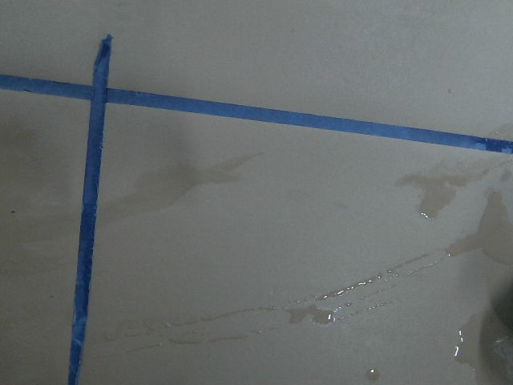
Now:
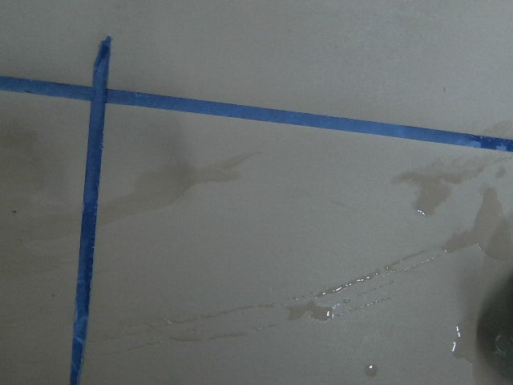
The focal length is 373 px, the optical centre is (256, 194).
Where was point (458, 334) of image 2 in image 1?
[461, 339]
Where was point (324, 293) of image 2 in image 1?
[325, 296]
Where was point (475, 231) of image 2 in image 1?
[479, 235]
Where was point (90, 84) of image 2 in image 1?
[91, 83]
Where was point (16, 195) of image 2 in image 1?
[15, 195]
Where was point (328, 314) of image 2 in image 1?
[329, 317]
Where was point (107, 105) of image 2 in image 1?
[107, 104]
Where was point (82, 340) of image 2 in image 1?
[81, 342]
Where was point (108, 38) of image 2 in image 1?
[109, 36]
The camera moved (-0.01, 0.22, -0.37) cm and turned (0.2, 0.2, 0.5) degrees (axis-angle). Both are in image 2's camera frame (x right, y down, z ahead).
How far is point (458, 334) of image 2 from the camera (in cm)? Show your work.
In image 1: (461, 339)
Lens distortion: small
With the camera's turn undone = (461, 339) rotated by (-0.2, -0.2, -0.5) degrees = (461, 338)
Parallax in y = 338 - 334 = 4 px, too small to triangulate
Depth: about 31.9 cm
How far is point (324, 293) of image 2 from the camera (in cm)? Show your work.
In image 1: (325, 296)
Lens distortion: small
With the camera's turn undone = (325, 296) rotated by (-0.2, -0.2, -0.5) degrees = (325, 297)
Parallax in y = 297 - 293 = 4 px, too small to triangulate
Depth: about 30.0 cm
